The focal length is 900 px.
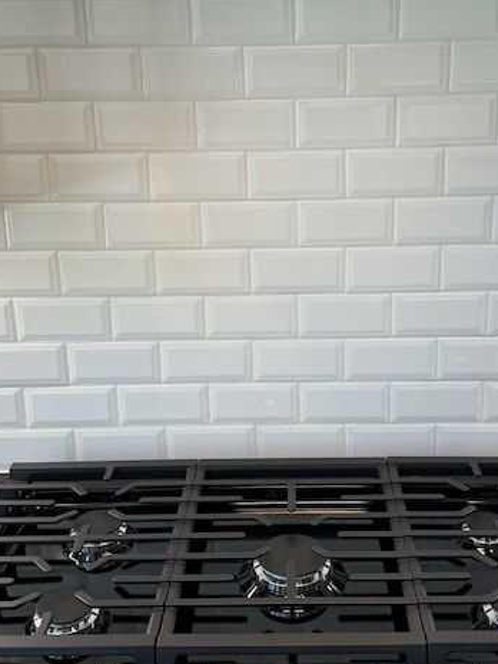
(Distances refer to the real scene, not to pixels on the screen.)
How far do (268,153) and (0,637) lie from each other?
78 cm

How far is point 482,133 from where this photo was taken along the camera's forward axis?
1369 millimetres

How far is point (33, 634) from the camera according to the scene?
113 cm

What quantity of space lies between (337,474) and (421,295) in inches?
12.7

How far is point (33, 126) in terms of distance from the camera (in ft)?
4.59

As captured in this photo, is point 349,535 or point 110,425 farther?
point 110,425

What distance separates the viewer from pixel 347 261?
1442 millimetres

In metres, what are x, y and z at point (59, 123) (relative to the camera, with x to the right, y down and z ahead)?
(-0.29, -0.32, 1.39)

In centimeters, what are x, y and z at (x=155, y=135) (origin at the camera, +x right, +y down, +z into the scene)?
(-15, -31, 139)

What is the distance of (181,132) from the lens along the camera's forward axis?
54.6 inches

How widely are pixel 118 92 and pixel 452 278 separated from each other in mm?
606

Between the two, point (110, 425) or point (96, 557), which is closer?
point (96, 557)

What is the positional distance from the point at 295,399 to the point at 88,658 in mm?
559

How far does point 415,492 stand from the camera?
141 centimetres

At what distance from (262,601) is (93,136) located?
74 centimetres

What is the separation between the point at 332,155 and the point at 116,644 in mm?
768

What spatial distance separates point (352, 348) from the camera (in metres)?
1.49

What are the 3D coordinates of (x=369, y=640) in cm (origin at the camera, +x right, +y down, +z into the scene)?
(14, 37, 108)

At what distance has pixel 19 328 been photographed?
59.0 inches

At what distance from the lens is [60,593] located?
1.19 meters
